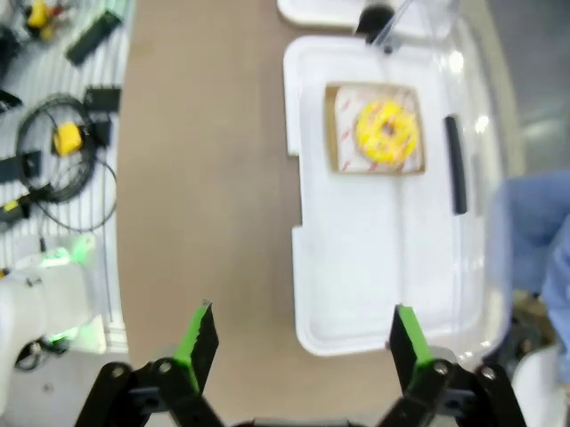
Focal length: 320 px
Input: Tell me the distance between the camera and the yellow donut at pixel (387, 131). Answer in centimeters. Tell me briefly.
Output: The depth is 42.7 cm.
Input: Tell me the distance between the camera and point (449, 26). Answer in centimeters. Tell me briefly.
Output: The depth is 28.1 cm.
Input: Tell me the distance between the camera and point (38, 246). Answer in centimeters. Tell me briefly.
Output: The depth is 53.3 cm.
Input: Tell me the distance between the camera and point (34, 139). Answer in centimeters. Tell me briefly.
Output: The depth is 55.0 cm.
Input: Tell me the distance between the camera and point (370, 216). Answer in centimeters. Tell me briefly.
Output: The depth is 45.2 cm.
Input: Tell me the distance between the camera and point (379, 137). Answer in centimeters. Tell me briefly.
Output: The depth is 42.6 cm.
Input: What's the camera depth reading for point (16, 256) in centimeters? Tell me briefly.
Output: Estimated at 52.8 cm.
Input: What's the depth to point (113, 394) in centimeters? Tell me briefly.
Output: 7.4 cm or so.
